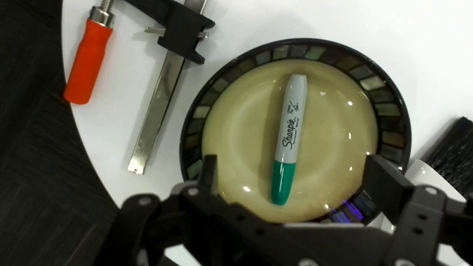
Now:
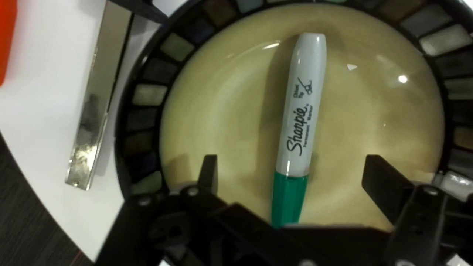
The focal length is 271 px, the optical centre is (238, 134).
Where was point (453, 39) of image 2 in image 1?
[376, 83]
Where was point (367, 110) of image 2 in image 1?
[332, 120]
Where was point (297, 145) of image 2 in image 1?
[289, 143]
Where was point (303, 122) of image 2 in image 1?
[292, 128]
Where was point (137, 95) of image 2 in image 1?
[195, 112]
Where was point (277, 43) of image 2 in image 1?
[276, 79]
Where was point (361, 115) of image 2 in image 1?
[329, 123]
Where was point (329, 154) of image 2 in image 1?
[309, 149]
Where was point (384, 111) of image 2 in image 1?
[343, 121]
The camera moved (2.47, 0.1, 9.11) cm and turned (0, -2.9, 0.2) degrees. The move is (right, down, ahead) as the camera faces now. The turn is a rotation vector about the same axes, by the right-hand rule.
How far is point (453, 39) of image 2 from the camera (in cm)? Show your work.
In image 1: (376, 83)
Lens distortion: small
Without the rotation = (376, 83) rotated by (0, 2.9, -0.2) degrees = (394, 81)
Parallax in x = 394 - 453 = -59 px
Pixels from centre = 394 - 238 = 156 px
Depth = (focal length * move right - pixels from centre * move ahead) / parallax = (271 * 2.47 - 156 * 9.11) / (-59) = (669.37 - 1421.16) / (-59) = -751.79 / (-59) = 12.7 cm
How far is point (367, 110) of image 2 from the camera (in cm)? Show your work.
In image 1: (332, 120)
Lens distortion: small
Without the rotation = (332, 120) rotated by (0, 2.9, -0.2) degrees = (348, 119)
Parallax in x = 348 - 367 = -19 px
Pixels from centre = 348 - 238 = 110 px
Depth = (focal length * move right - pixels from centre * move ahead) / parallax = (271 * 2.47 - 110 * 9.11) / (-19) = (669.37 - 1002.1) / (-19) = -332.73 / (-19) = 17.5 cm
